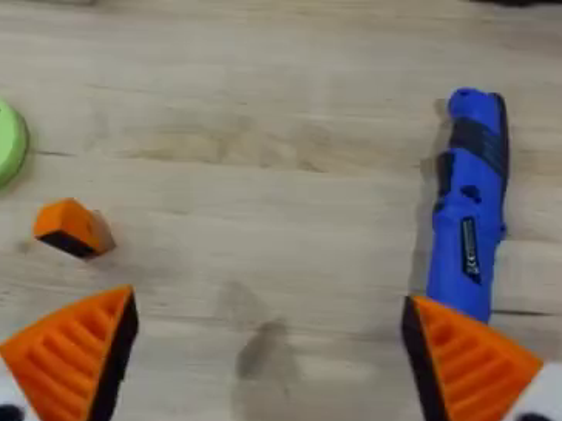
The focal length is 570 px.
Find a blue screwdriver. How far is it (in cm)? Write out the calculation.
Pixel: (467, 201)
Edge pixels: (437, 201), (501, 207)
Span in pixels = √((501 − 437)² + (207 − 201)²) = 64 px
Actual span ≈ 4.7 cm
Depth = focal length × actual span / span in pixels = 570 × 4.7 / 64 = 41.9 cm
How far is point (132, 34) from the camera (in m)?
0.508
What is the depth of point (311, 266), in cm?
46.2
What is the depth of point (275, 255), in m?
0.465
